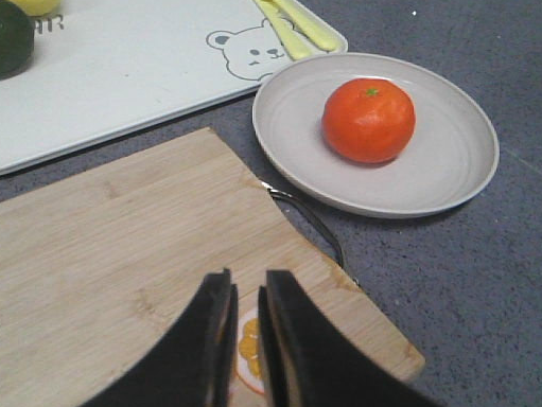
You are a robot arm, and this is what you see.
What's the distance to the surface at [513, 245] from the camera position in mm? Answer in a sentence.
Along the camera's viewing axis, the surface at [513, 245] is 391 mm out.

Compare the depth of the surface at [82, 123] and the surface at [311, 396]. Which is farther? Answer in a sentence.
Of the surface at [82, 123] and the surface at [311, 396], the one sitting further away is the surface at [82, 123].

I'd like to know which is nearer the camera: the surface at [192, 229] or the surface at [184, 378]. Answer in a sentence.
Out of the surface at [192, 229] and the surface at [184, 378], closest to the camera is the surface at [184, 378].

What's the depth to the surface at [277, 27] in mm? Answer in a sentence.
The scene depth at the surface at [277, 27] is 545 mm.

What is the distance between the camera and the surface at [326, 110] in mm? Answer in a sentence.
As far as I can tell, the surface at [326, 110] is 421 mm from the camera.

How far is the surface at [184, 378] to the surface at [277, 27] in mm? Answer in a sentence.
The distance of the surface at [184, 378] from the surface at [277, 27] is about 516 mm.

